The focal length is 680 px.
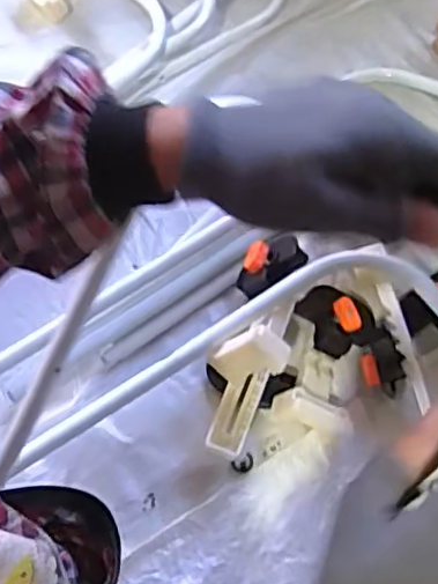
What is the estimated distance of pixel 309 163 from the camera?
0.940 feet

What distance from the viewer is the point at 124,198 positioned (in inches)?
13.26

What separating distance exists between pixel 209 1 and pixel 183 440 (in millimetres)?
506

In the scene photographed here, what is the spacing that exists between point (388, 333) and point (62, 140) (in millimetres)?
432

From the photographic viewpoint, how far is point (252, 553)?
1.929 feet

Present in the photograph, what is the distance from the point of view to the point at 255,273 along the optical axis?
623mm

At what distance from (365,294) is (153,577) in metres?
0.338

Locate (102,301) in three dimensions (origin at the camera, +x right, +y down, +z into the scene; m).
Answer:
(-0.109, 0.008, 0.624)

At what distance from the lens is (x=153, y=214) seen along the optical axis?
28.20 inches

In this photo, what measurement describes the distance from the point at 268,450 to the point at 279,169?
0.395 m

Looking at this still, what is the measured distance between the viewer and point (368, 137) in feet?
0.944

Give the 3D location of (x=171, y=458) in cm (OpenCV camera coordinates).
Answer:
(-4.3, 14.7, 60.4)

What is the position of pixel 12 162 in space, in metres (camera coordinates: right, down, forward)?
(-0.095, -0.059, 0.302)

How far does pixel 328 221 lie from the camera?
0.975ft

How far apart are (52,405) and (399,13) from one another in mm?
663

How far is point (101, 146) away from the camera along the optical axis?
0.318 metres

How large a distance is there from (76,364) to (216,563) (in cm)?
21.1

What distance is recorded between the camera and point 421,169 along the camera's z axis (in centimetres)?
29.6
